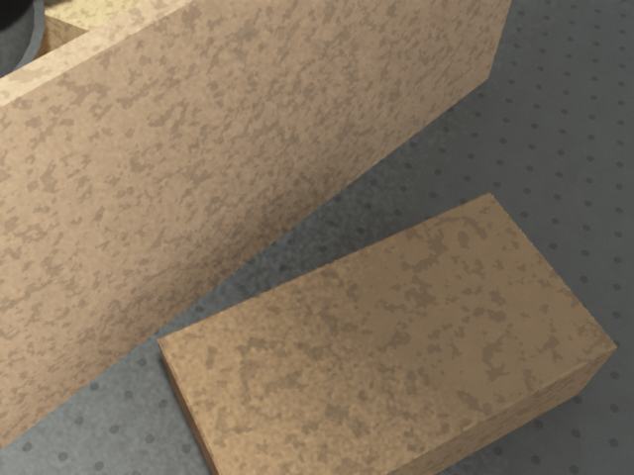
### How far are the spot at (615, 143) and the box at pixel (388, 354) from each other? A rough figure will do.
Looks like 6 inches.

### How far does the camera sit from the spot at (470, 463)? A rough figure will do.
Maybe 9 inches.

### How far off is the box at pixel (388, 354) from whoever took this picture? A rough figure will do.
I'd say 8 inches.

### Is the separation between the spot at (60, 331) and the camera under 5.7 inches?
No.

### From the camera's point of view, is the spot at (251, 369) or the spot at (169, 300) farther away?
The spot at (169, 300) is the farther one.

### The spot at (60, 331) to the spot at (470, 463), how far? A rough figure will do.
roughly 5 inches

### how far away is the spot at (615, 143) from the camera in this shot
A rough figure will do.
About 12 inches.

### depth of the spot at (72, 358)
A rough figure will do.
It's about 9 inches away.

